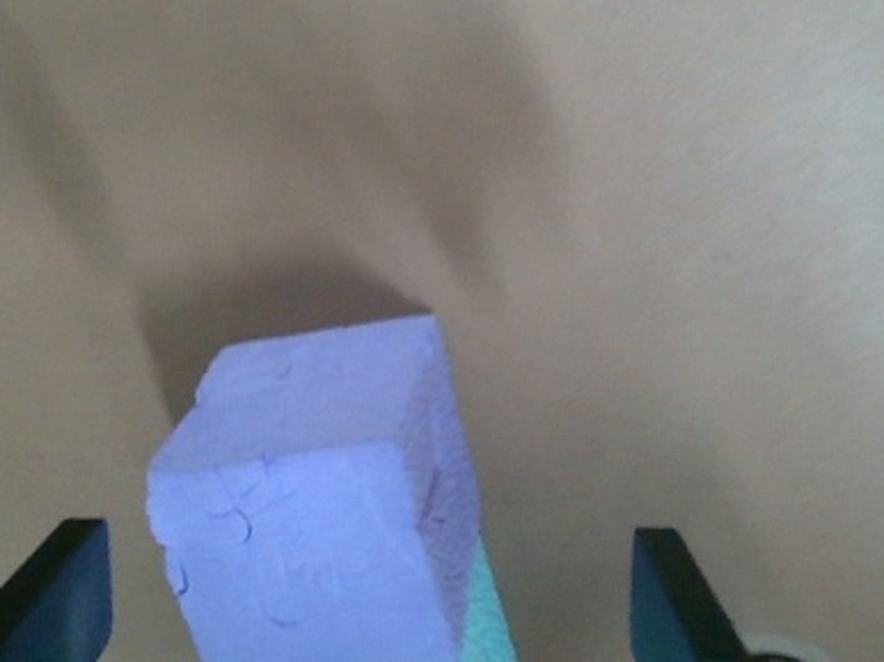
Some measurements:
Operator: In image terms, is the purple block left of the end effector? (Y/N)
Robot: Y.
Operator: Along the approach direction, how far is the purple block past the fingertips? (Unit: centimetres)
Robot: 1.9 centimetres.
